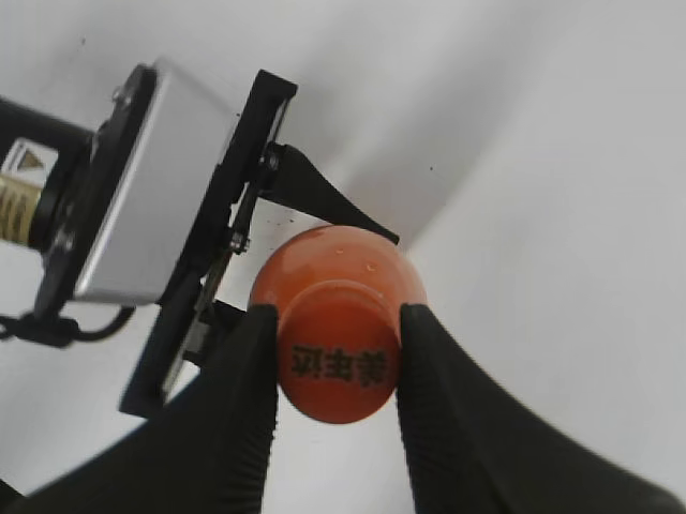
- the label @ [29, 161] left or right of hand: left
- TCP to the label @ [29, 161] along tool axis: 9.7 cm
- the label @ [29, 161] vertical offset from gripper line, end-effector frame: 1.7 cm up
